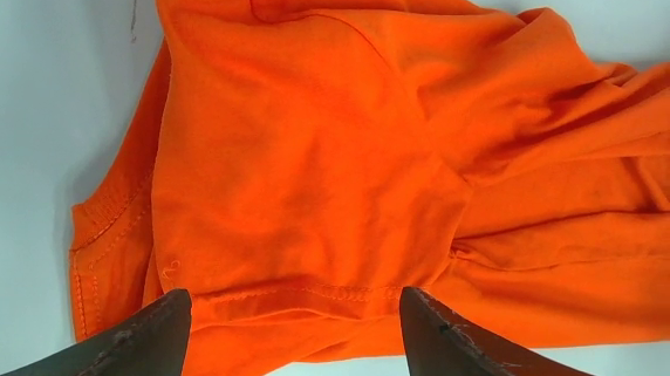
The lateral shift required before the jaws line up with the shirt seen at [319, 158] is 1.2cm to the right.
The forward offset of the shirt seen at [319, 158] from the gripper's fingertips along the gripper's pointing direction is 9.4cm.
